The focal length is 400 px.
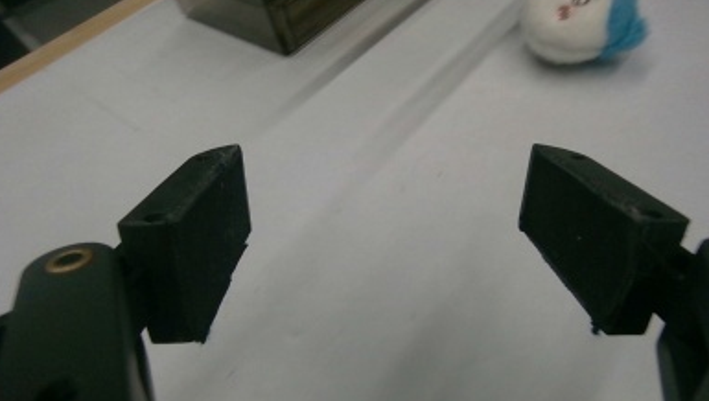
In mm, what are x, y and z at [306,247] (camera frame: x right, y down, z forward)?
(-21, 21, 178)

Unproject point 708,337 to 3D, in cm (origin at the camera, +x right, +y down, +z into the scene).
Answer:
(5.5, 2.1, 6.0)

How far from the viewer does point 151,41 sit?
31.9cm

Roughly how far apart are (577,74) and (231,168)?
0.642 ft

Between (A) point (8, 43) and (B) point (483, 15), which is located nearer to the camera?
(B) point (483, 15)

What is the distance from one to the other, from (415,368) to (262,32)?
22.9 centimetres

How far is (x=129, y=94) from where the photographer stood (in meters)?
0.278

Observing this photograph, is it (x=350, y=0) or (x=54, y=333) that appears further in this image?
(x=350, y=0)

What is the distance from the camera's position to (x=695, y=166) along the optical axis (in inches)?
6.50

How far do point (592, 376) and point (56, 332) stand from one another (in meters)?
0.145

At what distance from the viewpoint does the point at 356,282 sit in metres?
0.163

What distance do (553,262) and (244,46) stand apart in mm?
262

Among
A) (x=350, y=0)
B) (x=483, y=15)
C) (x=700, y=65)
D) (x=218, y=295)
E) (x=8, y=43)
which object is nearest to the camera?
(x=218, y=295)

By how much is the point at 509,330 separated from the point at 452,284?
26 mm

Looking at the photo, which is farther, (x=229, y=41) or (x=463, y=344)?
(x=229, y=41)

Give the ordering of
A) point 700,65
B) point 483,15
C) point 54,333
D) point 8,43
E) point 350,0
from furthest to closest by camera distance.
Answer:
point 8,43 > point 350,0 > point 483,15 > point 700,65 > point 54,333

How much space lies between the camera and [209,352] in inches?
6.22

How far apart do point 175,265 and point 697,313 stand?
91mm

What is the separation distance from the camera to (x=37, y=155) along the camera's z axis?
25.7cm

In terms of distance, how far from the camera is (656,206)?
7.5 cm

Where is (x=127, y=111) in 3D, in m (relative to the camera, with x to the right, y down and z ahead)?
(-0.150, -0.059, 0.267)

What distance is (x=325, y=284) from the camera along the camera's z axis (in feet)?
0.544

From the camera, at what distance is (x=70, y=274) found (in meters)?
0.068
